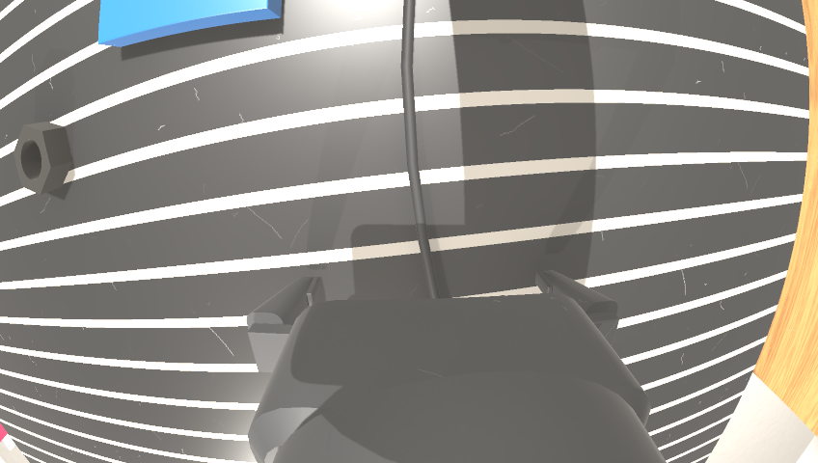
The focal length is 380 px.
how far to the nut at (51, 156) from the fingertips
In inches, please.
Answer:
approx. 7.5 inches
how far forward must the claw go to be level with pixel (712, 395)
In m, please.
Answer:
approx. 0.007 metres
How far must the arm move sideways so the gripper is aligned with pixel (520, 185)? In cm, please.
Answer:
right by 3.7 centimetres
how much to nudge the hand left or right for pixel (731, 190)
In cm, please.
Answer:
right by 16.8 centimetres
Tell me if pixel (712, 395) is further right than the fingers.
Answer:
yes
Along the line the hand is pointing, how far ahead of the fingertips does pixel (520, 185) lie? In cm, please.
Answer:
approx. 0.5 centimetres
